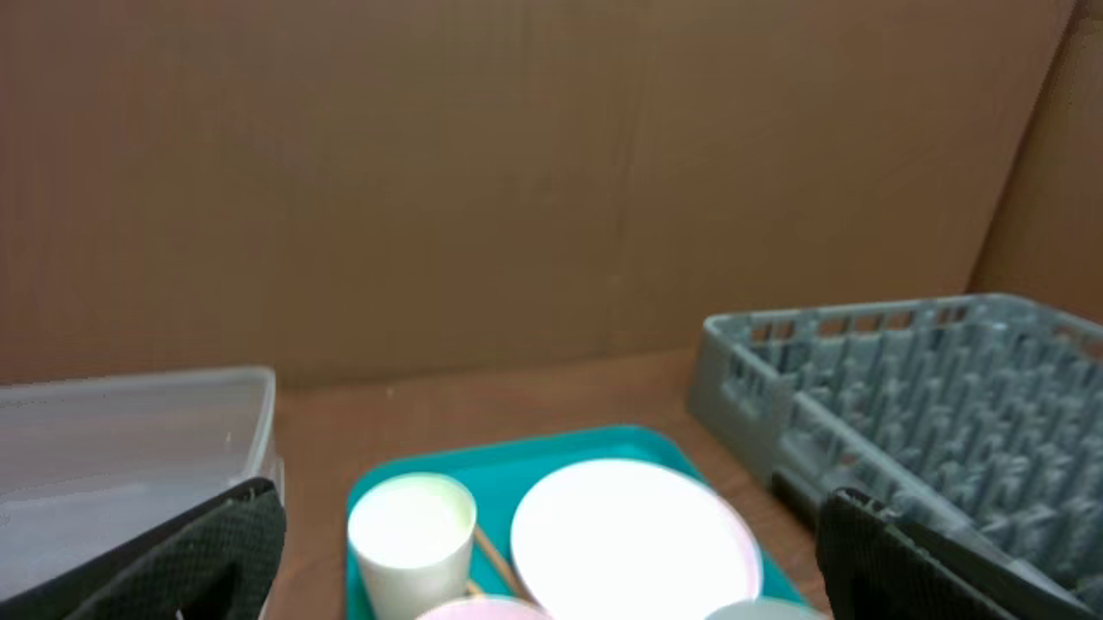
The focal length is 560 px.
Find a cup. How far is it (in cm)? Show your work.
Pixel: (411, 519)
Edge pixels: (358, 564), (474, 523)
Apparent size = sqrt((474 - 358)**2 + (564 - 523)**2) = 123 px
Actual size ~ 7.2 cm
Depth = focal length * actual size / apparent size = 560 * 7.2 / 123 = 32.8 cm
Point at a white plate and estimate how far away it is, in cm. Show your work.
Pixel: (633, 543)
Edge pixels: (512, 539), (754, 539)
Apparent size = 754 - 512 = 242 px
Actual size ~ 18.7 cm
Depth = focal length * actual size / apparent size = 560 * 18.7 / 242 = 43.3 cm
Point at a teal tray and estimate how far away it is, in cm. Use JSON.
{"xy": [500, 471], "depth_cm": 52.1}
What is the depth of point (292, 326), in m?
0.601
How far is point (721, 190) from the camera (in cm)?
70.1
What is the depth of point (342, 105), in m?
0.530
